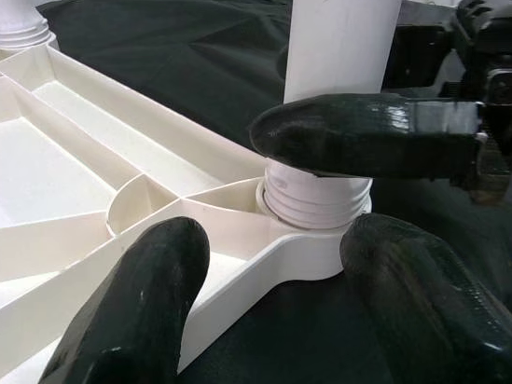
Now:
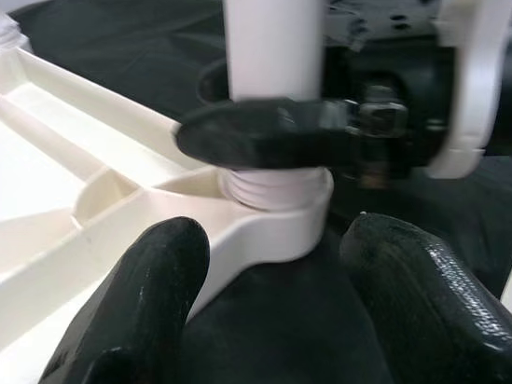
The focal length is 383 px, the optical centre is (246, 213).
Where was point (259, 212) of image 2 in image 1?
[299, 230]
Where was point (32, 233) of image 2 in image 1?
[65, 238]
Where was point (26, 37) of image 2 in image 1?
[54, 35]
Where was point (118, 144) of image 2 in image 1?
[146, 149]
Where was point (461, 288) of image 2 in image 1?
on the gripper
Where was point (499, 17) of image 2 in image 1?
out of view
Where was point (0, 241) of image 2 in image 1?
[32, 244]
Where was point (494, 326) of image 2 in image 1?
on the gripper
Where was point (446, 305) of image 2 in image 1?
on the gripper
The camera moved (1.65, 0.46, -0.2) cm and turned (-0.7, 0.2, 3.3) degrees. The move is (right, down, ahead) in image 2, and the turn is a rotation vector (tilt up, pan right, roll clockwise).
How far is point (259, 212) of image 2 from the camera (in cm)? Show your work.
Same point in image 1: (299, 230)
Lens distortion: small
Without the rotation = (299, 230) rotated by (0.7, -0.2, -3.3) degrees = (298, 222)
Parallax in x = 298 - 259 = 39 px
Pixels from centre = 298 - 246 = 52 px
Depth = (focal length * move right - pixels from centre * move ahead) / parallax = (383 * 1.65 - 52 * (-0.2)) / 39 = (631.95 - (-10.4)) / 39 = 642.35 / 39 = 16.5 cm
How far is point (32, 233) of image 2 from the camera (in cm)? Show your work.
Same point in image 1: (65, 238)
Lens distortion: small
Without the rotation = (65, 238) rotated by (0.7, -0.2, -3.3) degrees = (65, 244)
Parallax in x = 65 - 32 = 33 px
Pixels from centre = 65 - 246 = -181 px
Depth = (focal length * move right - pixels from centre * move ahead) / parallax = (383 * 1.65 - (-181) * (-0.2)) / 33 = (631.95 - 36.2) / 33 = 595.75 / 33 = 18.1 cm
